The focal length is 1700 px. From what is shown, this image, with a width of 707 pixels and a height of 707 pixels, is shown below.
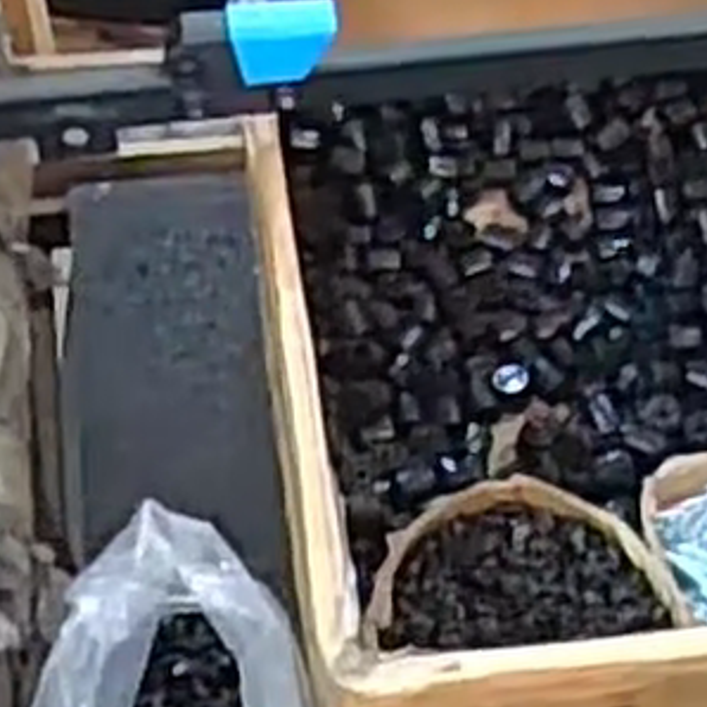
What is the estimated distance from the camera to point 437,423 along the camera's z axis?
984mm

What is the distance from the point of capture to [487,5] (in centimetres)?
106.2

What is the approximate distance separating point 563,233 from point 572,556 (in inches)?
10.81

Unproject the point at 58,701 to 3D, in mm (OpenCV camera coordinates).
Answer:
(-128, 151, 749)

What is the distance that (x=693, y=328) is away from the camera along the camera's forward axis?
101.0 centimetres

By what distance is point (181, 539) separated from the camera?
79.5 cm

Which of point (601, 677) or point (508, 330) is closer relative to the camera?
point (601, 677)

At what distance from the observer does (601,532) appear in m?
0.876

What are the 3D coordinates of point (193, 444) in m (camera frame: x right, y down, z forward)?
(-0.094, 0.055, 1.020)

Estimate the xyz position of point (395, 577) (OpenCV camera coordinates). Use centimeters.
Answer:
(2.1, 11.5, 86.6)

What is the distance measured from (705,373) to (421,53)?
0.886 ft

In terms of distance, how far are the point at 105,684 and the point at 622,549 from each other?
274mm

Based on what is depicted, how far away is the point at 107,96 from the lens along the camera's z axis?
2.881 ft

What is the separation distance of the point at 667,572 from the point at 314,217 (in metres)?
0.336

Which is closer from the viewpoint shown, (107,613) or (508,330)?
(107,613)

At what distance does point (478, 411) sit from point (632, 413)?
9.1cm

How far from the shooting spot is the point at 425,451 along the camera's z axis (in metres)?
0.967

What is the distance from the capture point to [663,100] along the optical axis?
1117 millimetres

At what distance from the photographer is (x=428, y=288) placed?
105.0 centimetres

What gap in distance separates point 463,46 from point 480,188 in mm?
90
